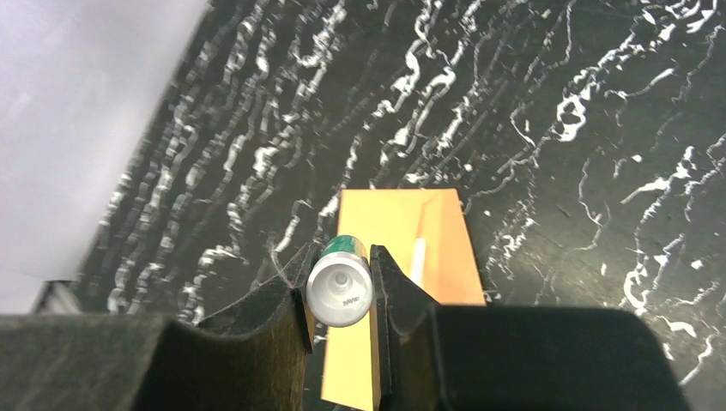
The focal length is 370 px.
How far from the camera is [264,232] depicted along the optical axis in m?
0.455

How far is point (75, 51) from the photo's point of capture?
52.6 cm

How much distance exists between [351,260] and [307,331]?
0.027 m

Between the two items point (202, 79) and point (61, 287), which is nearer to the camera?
point (202, 79)

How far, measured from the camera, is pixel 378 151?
1.336 ft

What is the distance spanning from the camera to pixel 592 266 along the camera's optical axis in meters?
0.301

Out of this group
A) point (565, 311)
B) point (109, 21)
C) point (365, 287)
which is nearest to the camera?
point (565, 311)

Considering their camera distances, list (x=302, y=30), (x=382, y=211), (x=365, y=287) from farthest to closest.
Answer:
(x=302, y=30), (x=382, y=211), (x=365, y=287)

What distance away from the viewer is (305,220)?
432 mm

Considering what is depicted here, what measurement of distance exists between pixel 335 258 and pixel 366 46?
38.8 centimetres

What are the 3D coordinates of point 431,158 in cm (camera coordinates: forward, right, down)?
(37.9, 6.9, -4.8)

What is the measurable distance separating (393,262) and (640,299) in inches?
10.59

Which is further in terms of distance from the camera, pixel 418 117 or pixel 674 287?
pixel 418 117

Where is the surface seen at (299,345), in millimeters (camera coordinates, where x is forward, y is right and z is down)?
(101, -17, 38)

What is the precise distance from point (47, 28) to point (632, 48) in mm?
684

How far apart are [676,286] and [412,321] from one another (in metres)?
0.306

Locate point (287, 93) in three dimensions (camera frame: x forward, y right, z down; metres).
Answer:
(0.482, -0.098, -0.144)

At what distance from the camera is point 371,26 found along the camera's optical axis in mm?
445

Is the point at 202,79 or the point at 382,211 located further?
the point at 202,79

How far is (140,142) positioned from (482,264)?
1.845ft

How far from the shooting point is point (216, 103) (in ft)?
1.765

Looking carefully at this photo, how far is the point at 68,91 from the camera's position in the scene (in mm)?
538

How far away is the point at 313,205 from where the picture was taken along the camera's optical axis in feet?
1.412
